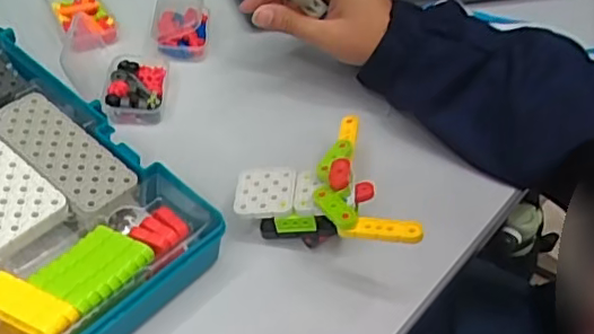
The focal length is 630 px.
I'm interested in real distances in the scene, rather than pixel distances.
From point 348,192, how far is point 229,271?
0.088 meters

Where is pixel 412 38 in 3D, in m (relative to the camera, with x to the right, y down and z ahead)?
(0.085, -0.094, 0.462)

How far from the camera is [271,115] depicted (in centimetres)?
49.1

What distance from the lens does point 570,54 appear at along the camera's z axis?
19.26 inches

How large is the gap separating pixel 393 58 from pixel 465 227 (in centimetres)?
13.6

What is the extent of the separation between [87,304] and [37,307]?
0.024 meters

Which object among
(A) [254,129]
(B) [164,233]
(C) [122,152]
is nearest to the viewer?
(B) [164,233]

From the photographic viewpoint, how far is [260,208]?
0.387m

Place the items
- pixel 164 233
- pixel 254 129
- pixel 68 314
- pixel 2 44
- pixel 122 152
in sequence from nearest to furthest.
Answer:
pixel 68 314, pixel 164 233, pixel 122 152, pixel 2 44, pixel 254 129

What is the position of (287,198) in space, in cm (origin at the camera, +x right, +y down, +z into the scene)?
(-0.6, 1.9, 39.1)

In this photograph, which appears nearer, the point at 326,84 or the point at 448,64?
the point at 448,64

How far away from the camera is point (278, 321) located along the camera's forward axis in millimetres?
375

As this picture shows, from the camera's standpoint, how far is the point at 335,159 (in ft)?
1.297

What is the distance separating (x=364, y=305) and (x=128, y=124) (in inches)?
8.38

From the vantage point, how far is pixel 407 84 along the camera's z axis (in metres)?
0.470

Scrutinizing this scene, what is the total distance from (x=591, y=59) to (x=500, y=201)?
0.144 meters

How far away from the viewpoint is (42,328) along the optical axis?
30.6 centimetres

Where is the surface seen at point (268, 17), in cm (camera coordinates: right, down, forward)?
(-2.1, -11.0, 46.3)

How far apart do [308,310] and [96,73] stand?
10.34 inches

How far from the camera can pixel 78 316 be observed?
1.025 feet

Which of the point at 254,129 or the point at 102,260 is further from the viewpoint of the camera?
the point at 254,129

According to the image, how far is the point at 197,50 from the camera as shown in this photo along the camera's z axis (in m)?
0.514

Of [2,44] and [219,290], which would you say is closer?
[219,290]
